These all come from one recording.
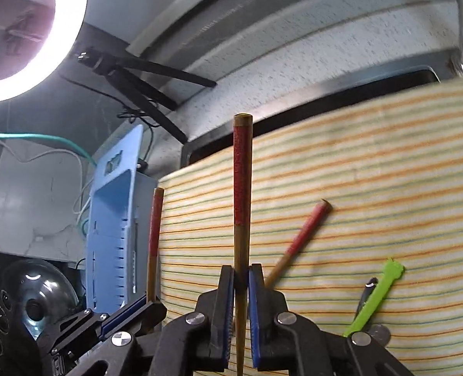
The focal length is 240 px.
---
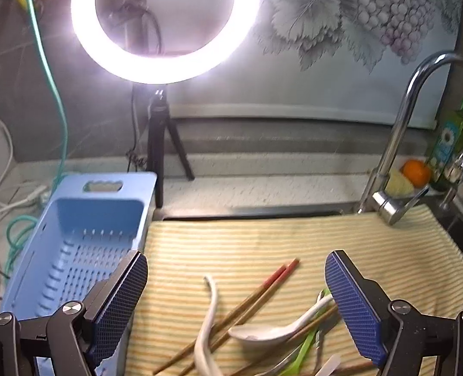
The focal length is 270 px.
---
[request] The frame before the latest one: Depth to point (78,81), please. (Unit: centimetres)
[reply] 33.2 centimeters
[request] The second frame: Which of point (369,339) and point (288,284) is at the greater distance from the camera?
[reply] point (288,284)
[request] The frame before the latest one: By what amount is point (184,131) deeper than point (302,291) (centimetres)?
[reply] 22.3 centimeters
